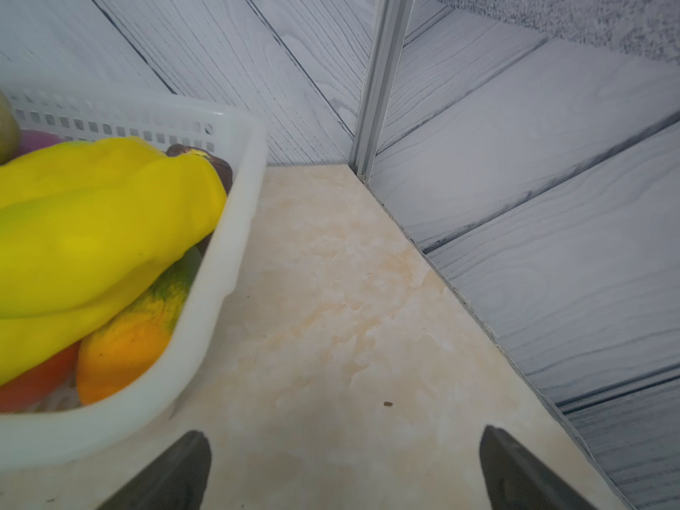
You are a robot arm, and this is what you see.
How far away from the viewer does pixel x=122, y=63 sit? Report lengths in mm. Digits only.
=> 316
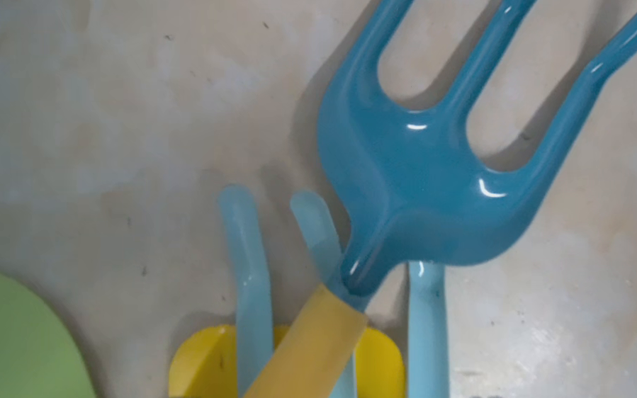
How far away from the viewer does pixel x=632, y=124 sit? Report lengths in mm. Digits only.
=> 143
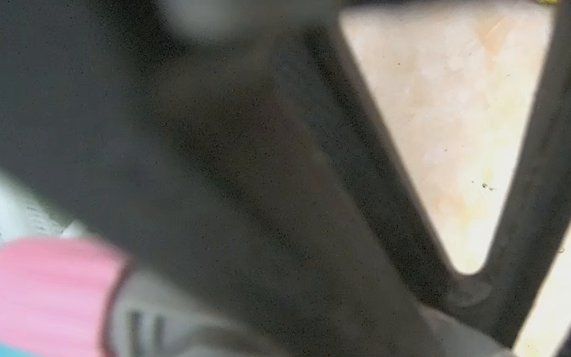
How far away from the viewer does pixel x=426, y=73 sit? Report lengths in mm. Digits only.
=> 355
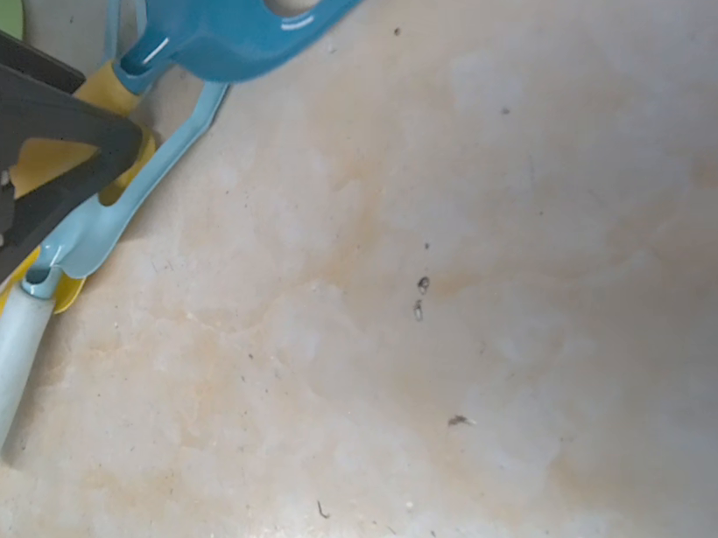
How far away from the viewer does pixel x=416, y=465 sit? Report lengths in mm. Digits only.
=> 173
